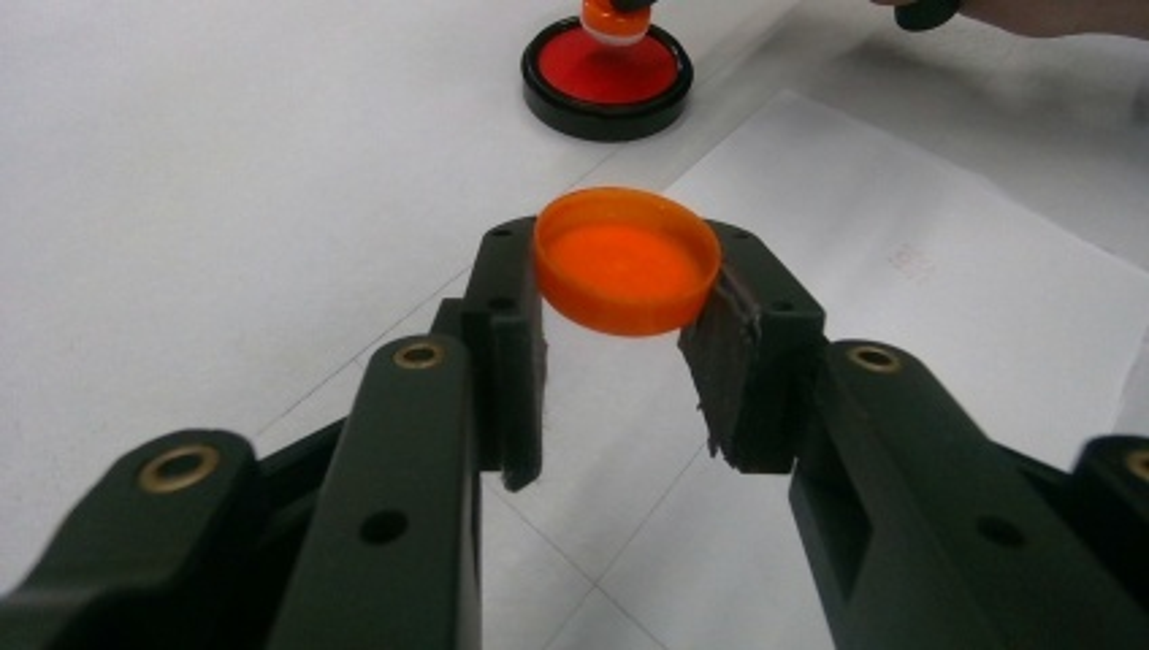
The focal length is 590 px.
Along the camera's viewing axis, the paper is 20 cm out.
Along the camera's viewing axis, the red disc is 23 cm out.
Along the camera's viewing axis, the shallow orange cap @ [627, 253] is 11 cm out.
For the shallow orange cap @ [627, 253], the width is 3 cm.
